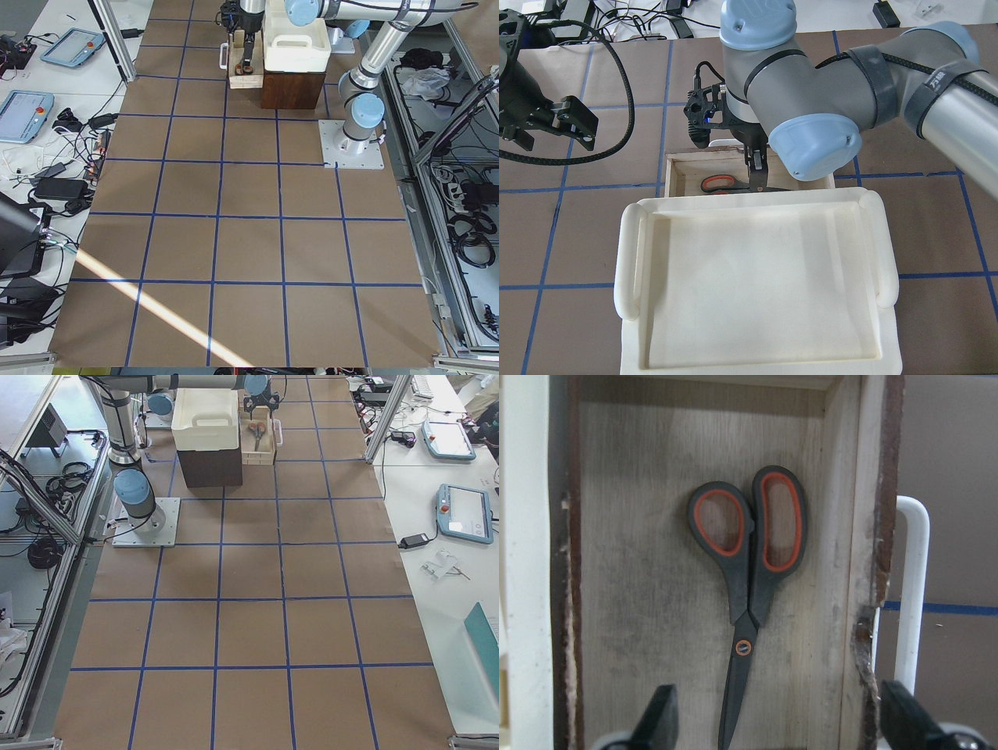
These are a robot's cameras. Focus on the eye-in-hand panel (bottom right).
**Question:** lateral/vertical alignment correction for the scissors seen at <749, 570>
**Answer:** Move 1.3 cm to the left and 4.6 cm up to align with the scissors seen at <749, 570>.

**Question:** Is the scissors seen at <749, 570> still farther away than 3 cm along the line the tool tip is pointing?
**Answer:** Yes

